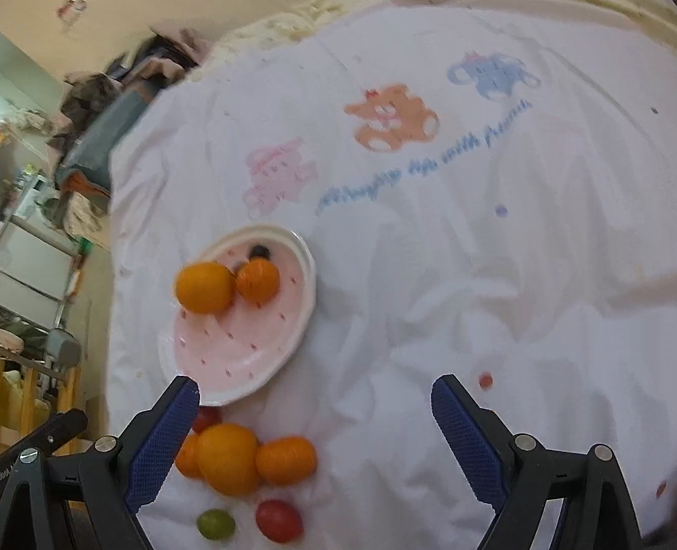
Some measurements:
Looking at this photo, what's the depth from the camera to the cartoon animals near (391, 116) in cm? Around 34.8cm.
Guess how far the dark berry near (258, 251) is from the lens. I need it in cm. Close to 31.9cm.
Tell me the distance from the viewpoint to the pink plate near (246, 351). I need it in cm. The pink plate near (246, 351) sits about 28.4cm away.
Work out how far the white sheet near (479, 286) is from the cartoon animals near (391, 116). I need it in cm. roughly 24.4cm
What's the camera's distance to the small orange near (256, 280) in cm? I'd say 28.6cm.
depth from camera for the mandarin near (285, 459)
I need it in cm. About 18.6cm from the camera.
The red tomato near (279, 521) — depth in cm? It's roughly 16.4cm from the lens.
